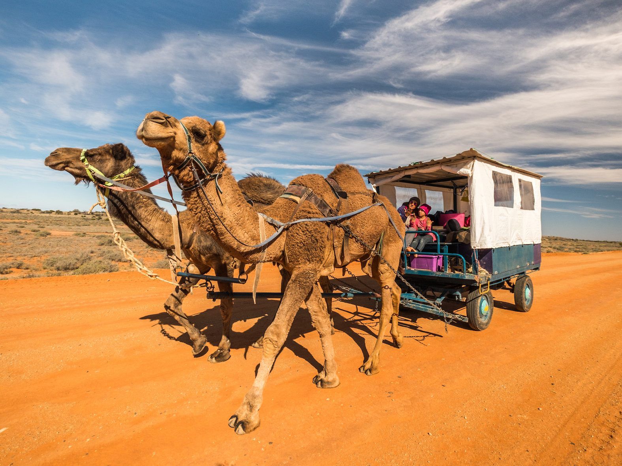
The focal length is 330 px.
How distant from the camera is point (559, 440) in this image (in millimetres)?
3332

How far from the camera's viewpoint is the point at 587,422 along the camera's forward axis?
3.64 m

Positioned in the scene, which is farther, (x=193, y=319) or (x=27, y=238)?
(x=27, y=238)

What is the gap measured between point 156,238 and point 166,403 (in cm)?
225

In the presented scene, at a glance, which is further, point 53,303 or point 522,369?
point 53,303

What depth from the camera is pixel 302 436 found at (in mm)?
3322

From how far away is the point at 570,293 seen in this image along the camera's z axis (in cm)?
1053

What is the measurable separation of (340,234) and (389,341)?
2.90m

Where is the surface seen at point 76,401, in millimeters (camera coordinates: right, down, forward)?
(-2799, 2020, 3910)

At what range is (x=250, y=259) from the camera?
3.33m

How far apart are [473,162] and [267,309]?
18.4 feet

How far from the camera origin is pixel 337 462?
2986 mm

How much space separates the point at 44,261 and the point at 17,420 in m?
13.9

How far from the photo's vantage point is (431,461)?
3.04 m

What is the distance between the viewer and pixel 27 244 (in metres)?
20.0

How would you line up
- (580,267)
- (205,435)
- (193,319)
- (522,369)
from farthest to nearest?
(580,267) → (193,319) → (522,369) → (205,435)

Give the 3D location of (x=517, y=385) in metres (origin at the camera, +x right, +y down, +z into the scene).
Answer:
(2.81, 2.07, 4.44)

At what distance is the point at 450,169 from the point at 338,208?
309cm

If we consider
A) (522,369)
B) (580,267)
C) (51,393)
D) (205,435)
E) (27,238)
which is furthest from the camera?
(27,238)

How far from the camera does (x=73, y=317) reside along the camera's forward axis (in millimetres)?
6980

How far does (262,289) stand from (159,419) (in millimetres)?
6779

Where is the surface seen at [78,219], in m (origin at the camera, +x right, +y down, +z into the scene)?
(-38.35, -2.22, 54.03)
